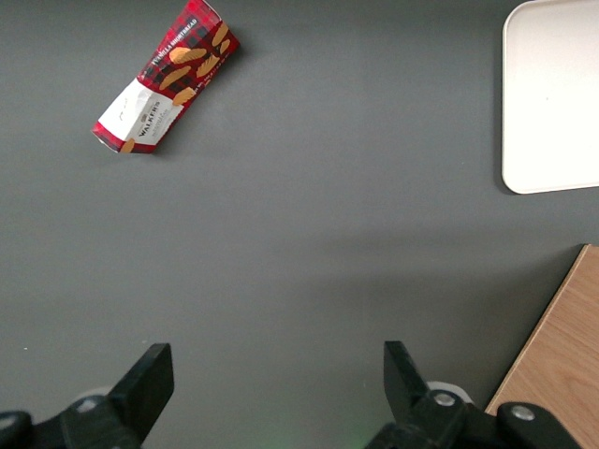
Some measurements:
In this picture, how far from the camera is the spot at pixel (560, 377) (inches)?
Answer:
20.7 inches
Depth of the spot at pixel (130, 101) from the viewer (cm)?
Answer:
43.9 centimeters
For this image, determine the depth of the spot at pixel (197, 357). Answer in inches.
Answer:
24.8 inches
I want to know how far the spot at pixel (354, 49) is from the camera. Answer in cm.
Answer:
51.9 centimeters
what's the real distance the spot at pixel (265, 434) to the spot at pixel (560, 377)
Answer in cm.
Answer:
49.1 centimeters
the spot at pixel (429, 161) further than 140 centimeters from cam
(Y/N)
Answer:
N
